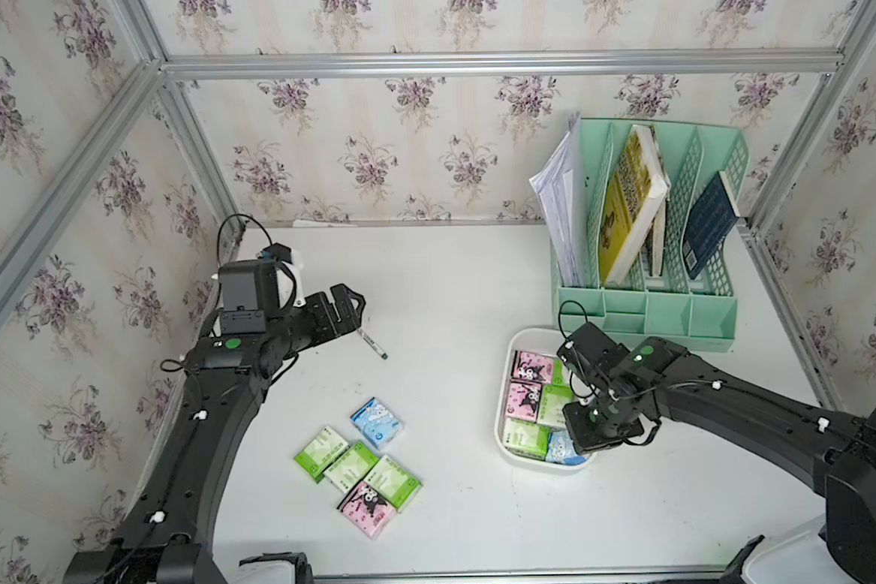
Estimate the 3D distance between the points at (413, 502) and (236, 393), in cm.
42.2
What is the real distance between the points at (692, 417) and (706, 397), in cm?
3.1
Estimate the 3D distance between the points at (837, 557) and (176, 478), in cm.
56.0
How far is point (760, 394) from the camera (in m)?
0.528
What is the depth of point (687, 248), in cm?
113.6
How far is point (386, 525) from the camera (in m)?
0.820
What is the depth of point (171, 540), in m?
0.408
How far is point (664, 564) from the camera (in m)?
0.797
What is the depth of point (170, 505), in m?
0.430
